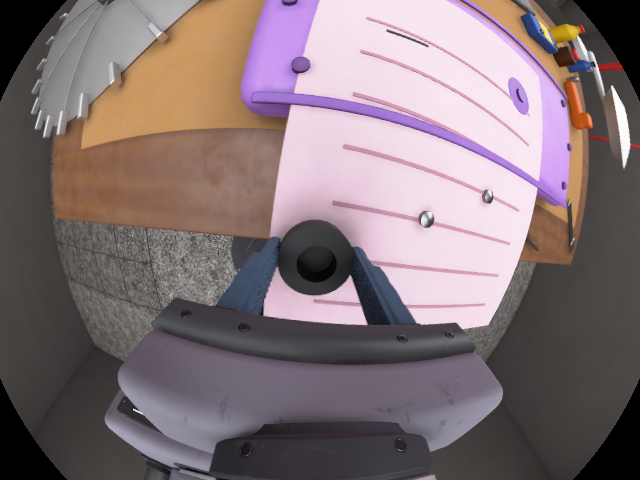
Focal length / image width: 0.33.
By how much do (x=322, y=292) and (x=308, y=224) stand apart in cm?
6.7

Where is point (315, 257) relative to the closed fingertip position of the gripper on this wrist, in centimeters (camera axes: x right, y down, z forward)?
(0.0, 0.4, -0.3)

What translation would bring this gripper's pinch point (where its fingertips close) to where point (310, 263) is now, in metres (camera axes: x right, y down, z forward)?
(-0.005, 0.010, -0.001)

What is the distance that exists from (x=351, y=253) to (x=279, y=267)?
6.6 cm

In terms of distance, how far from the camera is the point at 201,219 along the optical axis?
0.937 ft

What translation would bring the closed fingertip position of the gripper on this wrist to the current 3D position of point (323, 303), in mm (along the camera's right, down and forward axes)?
(9, 65, 43)

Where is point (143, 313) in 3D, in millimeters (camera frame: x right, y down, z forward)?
(-1378, 574, 1161)

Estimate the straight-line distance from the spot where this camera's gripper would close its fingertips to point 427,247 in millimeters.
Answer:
145

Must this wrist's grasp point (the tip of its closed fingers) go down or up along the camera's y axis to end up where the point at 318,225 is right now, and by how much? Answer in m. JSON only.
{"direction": "up", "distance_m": 0.025}

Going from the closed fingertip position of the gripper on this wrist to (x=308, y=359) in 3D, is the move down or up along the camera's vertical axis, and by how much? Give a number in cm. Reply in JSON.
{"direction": "down", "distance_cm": 2.4}

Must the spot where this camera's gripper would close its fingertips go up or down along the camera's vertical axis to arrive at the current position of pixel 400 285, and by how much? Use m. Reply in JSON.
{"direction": "down", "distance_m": 0.046}

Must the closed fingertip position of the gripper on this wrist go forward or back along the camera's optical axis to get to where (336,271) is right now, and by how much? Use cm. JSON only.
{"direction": "back", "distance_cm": 2.0}

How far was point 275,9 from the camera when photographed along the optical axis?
137mm

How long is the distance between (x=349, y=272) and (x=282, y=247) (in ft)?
0.217

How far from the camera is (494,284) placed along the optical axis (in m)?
0.281

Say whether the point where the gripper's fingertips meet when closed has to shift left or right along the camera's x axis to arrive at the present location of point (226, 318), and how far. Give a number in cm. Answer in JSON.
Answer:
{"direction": "left", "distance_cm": 3.0}

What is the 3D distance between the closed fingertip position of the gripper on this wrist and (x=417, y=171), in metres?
0.146

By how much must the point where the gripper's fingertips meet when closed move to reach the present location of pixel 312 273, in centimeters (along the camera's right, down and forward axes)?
(-0.3, 2.0, -0.2)

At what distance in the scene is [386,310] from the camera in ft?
0.350

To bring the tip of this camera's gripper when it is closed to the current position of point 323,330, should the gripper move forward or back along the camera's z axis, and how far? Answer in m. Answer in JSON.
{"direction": "back", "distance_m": 0.136}
